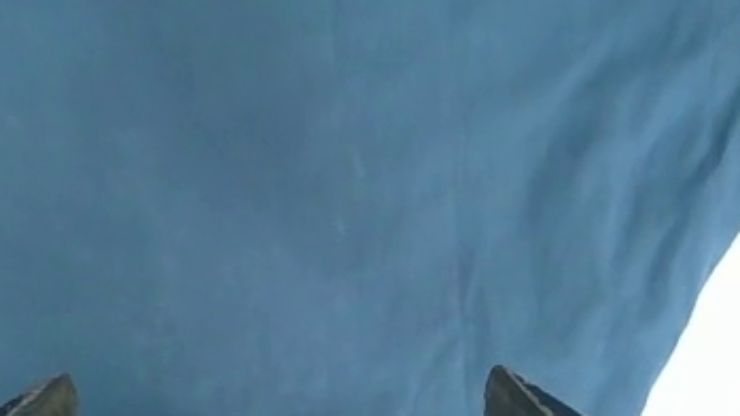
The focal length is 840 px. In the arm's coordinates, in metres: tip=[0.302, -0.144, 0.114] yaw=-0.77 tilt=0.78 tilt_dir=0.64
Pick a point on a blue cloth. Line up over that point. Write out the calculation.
Blue cloth: pixel (261, 102)
Where the gripper would land: (226, 308)
Gap right in the picture ≈ 0.012 m
Gap up in the picture ≈ 0.061 m
Picture right, in the arm's axes = (cos(yaw), sin(yaw)) = (cos(-0.77), sin(-0.77)) = (0.718, -0.696)
Picture up, in the arm's axes = (-sin(yaw), cos(yaw)) = (0.696, 0.718)
Move = gap right * picture right + gap up * picture up = 0.012 * (0.718, -0.696) + 0.061 * (0.696, 0.718) = (0.051, 0.035) m
Target = tip + move = (0.302, -0.144) + (0.051, 0.035) = (0.353, -0.109) m
Distance to move = sqrt(0.051^2 + 0.035^2) = 0.062 m
Lined up to begin with (within 0.02 m)? 0.062 >= 0.02, so no
